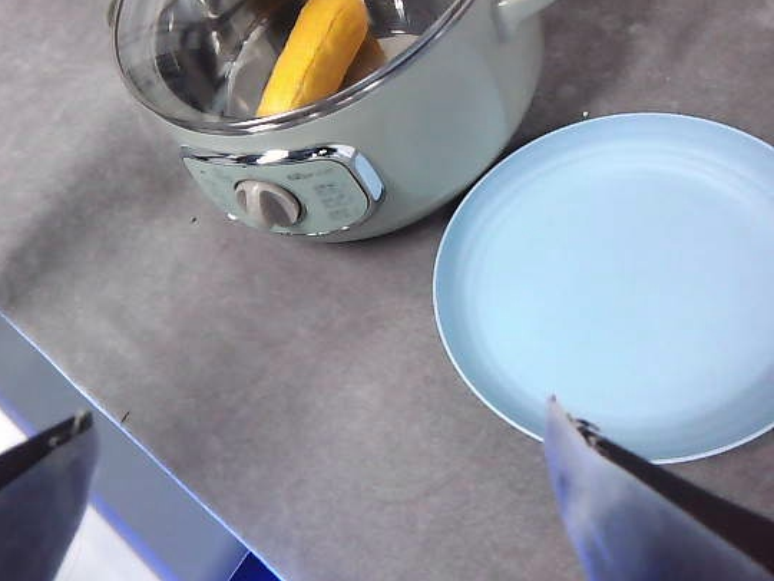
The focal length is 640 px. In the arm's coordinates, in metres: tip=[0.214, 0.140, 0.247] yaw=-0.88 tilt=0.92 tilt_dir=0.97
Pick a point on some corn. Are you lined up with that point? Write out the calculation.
Corn: pixel (314, 48)
Where the gripper would land if it went straight down: (477, 570)
Offset right in the image ≈ -0.059 m
Offset up in the image ≈ 0.296 m
Image right, in the arm's axes = (cos(yaw), sin(yaw)) = (cos(-0.88), sin(-0.88)) = (0.637, -0.771)
Image up, in the arm's axes = (-sin(yaw), cos(yaw)) = (0.771, 0.637)
Move = offset right · image right + offset up · image up = -0.059 · (0.637, -0.771) + 0.296 · (0.771, 0.637) = (0.191, 0.234) m
Goal = tip + move = (0.214, 0.140) + (0.191, 0.234) = (0.405, 0.374) m
Distance to move = √(0.191² + 0.234²) = 0.302 m
Lined up (within 0.02 m)? 0.302 ≥ 0.02, so no
